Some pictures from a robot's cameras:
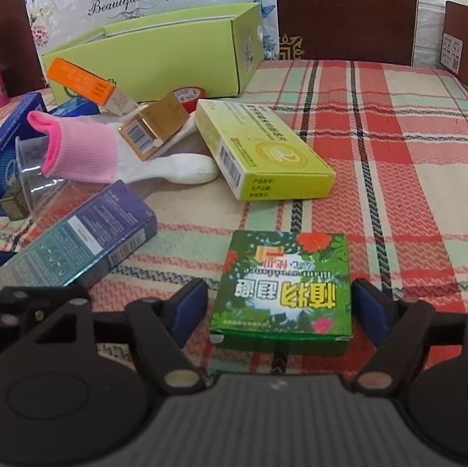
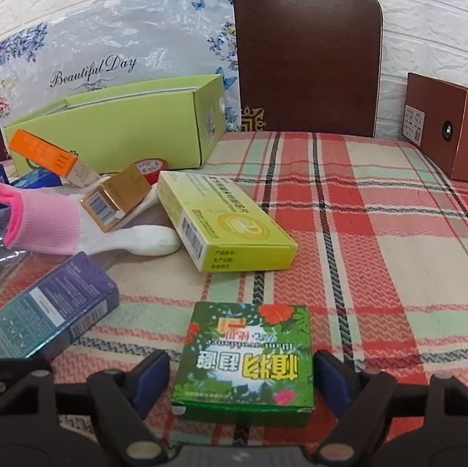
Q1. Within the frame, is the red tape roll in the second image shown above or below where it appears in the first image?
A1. below

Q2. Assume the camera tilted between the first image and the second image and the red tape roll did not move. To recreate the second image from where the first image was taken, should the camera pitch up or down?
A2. up

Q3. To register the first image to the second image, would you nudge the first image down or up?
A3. down

